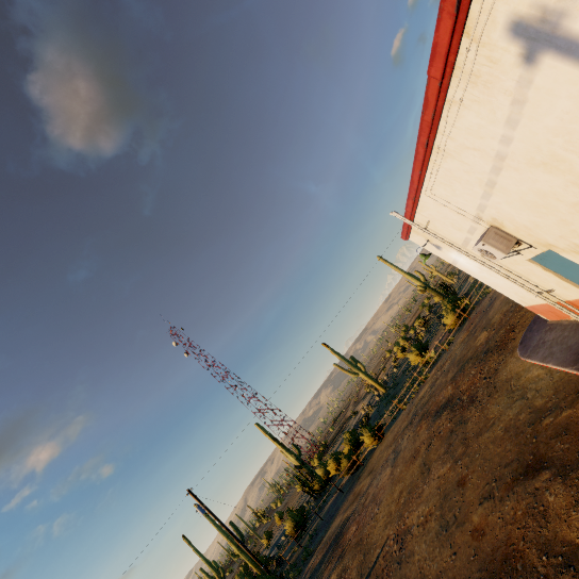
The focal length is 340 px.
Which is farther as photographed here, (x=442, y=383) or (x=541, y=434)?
(x=442, y=383)

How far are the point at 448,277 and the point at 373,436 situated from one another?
169 feet

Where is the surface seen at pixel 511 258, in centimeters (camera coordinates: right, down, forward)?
(507, -73, 751)

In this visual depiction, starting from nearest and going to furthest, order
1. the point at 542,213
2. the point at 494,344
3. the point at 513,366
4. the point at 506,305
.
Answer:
the point at 542,213
the point at 513,366
the point at 494,344
the point at 506,305

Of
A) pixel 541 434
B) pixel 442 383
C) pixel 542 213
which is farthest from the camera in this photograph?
pixel 442 383

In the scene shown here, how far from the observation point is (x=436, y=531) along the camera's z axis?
8.63 metres

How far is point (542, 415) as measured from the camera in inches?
296

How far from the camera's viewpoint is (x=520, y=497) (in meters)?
6.50

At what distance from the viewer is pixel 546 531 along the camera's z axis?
18.0 feet

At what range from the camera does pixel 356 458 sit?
25112 mm

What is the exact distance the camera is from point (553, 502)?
5664 millimetres

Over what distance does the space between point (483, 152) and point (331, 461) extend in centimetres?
3296

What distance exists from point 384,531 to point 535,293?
9477mm

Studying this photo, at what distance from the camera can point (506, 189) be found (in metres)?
5.23

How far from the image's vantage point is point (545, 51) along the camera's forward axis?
114 inches

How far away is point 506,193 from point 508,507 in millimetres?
6007

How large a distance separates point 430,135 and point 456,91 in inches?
43.7

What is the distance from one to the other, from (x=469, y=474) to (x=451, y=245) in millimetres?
5978

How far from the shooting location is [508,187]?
5.14m

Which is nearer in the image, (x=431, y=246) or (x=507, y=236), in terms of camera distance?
(x=507, y=236)

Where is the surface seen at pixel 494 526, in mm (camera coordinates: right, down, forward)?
(4080, 4649, 6771)

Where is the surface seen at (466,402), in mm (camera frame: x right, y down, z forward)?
(6489, 4071, 12285)

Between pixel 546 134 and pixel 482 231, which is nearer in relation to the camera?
pixel 546 134
